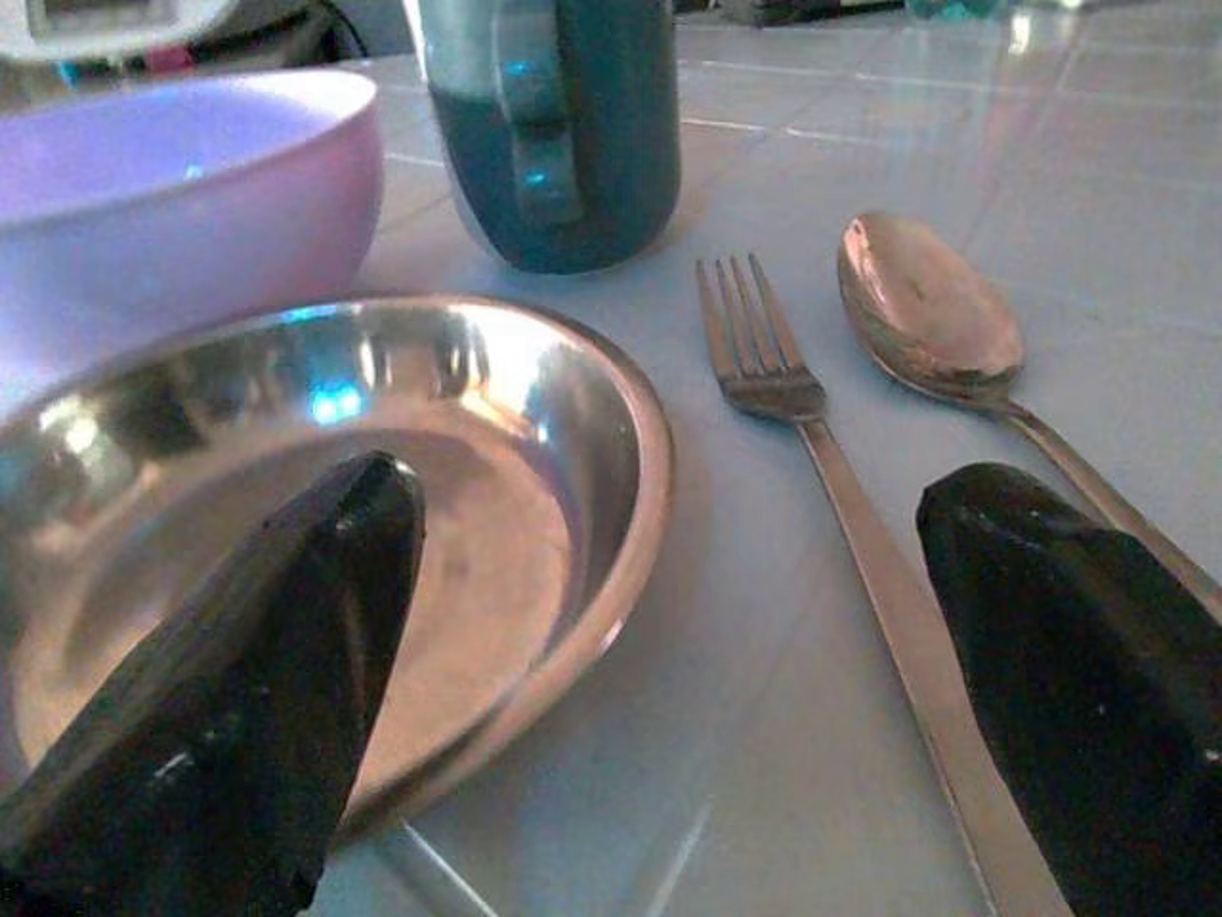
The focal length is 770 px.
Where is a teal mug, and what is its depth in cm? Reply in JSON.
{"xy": [554, 94], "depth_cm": 19.3}
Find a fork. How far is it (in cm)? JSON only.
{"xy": [766, 381], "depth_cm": 19.1}
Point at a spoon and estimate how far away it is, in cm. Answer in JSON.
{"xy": [927, 316], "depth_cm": 18.5}
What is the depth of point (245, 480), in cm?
17.7
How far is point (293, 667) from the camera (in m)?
0.065
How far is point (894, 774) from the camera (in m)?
0.114
